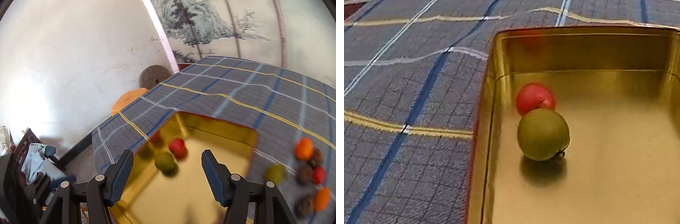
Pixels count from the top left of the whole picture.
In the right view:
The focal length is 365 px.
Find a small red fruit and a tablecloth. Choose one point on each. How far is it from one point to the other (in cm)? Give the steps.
Small red fruit: at (535, 98), depth ~ 26.7 cm
Tablecloth: at (387, 131), depth ~ 30.1 cm
Difference across the image ~ 12.5 cm
Depth difference = 30.1 - 26.7 = 3.4 cm
Total distance = sqrt(difference across the image**2 + depth difference**2) = sqrt(12.5**2 + 3.4**2) = 13.0 cm
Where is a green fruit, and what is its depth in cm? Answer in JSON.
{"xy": [544, 134], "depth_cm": 24.0}
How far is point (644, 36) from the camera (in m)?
0.30
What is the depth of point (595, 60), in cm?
32.2
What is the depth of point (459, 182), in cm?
25.2
